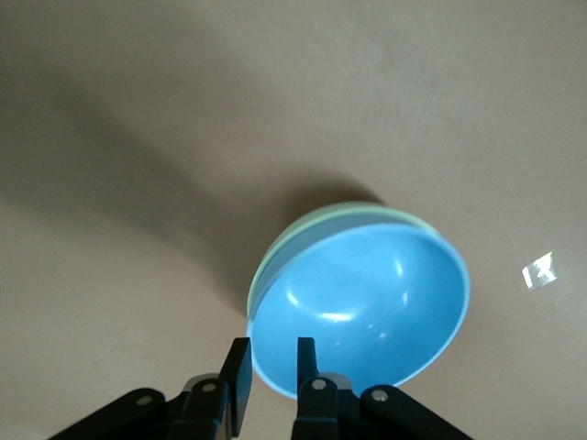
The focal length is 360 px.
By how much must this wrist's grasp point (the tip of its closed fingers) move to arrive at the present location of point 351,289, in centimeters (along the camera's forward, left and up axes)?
(9.4, -5.1, 1.5)

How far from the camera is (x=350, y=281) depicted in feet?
0.84

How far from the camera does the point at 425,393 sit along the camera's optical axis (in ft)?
1.15

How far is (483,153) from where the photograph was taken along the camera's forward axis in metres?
0.24

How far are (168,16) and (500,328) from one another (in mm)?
353

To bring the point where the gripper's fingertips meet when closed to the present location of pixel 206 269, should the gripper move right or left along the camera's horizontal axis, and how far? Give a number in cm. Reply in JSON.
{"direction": "left", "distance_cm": 5.7}

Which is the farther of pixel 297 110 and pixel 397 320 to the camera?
pixel 397 320

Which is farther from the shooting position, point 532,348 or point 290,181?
point 532,348

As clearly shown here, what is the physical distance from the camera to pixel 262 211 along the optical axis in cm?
24.9

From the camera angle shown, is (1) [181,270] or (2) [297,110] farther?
(1) [181,270]

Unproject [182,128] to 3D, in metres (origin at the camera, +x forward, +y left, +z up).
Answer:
(0.220, 0.070, 0.059)

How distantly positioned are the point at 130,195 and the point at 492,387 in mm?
376

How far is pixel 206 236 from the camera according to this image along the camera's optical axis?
0.25 m

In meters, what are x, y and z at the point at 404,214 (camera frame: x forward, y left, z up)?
(0.245, -0.074, 0.006)

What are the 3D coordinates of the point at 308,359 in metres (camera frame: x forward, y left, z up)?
(0.139, -0.005, -0.053)

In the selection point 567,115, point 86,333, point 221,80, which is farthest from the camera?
point 86,333

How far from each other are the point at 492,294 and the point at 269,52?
0.856 ft

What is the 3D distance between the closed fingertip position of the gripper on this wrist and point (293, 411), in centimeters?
21.2

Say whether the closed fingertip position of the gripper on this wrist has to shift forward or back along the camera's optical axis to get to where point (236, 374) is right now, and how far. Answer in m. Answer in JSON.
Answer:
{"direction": "back", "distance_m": 0.033}

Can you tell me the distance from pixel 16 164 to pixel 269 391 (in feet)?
0.87

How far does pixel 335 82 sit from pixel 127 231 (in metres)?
0.17

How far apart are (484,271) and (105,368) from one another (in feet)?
1.07

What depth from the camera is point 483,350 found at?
0.33 meters

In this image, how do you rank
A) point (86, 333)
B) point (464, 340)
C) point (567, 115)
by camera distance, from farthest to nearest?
point (464, 340), point (86, 333), point (567, 115)

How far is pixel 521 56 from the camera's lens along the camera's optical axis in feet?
0.72

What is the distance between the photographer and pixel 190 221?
0.25 m

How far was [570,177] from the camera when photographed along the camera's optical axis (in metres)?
0.26
